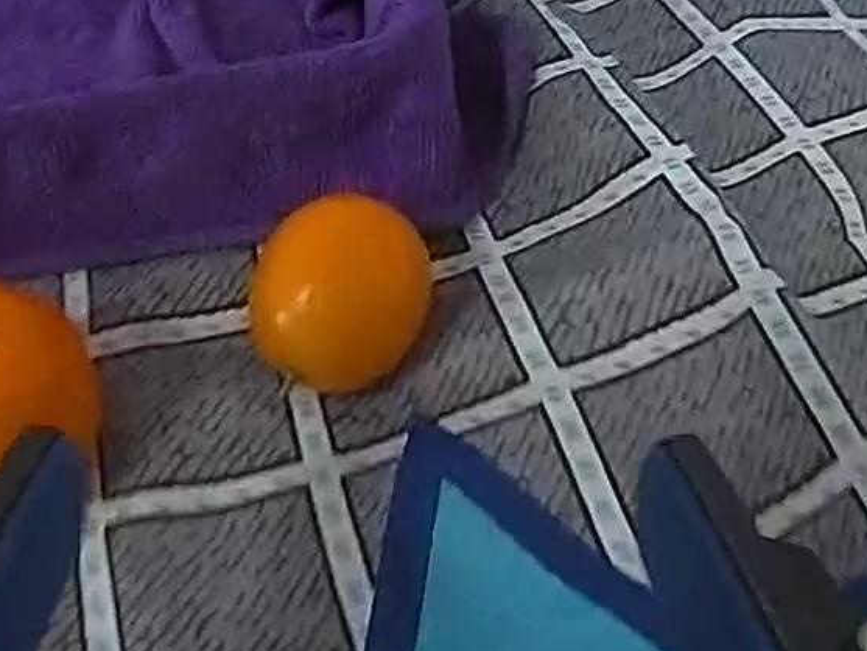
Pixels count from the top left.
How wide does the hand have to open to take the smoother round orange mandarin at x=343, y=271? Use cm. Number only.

3.1

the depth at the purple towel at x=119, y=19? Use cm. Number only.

25.7

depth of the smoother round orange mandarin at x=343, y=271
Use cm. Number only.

16.3

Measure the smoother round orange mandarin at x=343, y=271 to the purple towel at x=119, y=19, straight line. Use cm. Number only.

12.9

